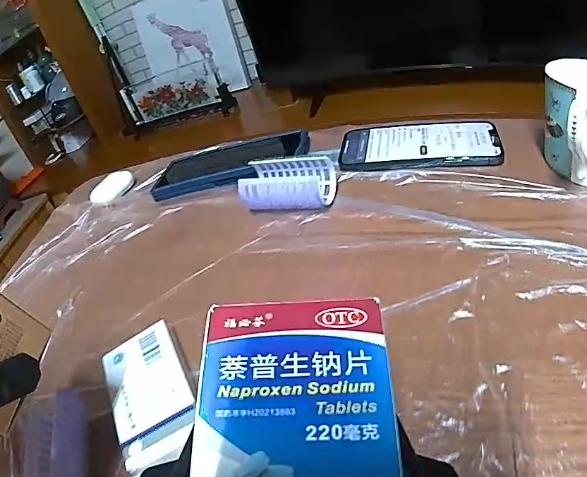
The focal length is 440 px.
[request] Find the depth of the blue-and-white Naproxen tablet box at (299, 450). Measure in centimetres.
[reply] 8.3 centimetres
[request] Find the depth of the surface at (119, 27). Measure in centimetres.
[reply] 164.5 centimetres
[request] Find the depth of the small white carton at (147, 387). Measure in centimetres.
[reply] 23.5 centimetres
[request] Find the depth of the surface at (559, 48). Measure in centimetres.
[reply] 101.6 centimetres
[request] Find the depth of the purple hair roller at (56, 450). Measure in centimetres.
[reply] 19.5 centimetres
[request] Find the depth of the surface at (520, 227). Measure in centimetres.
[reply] 27.4 centimetres
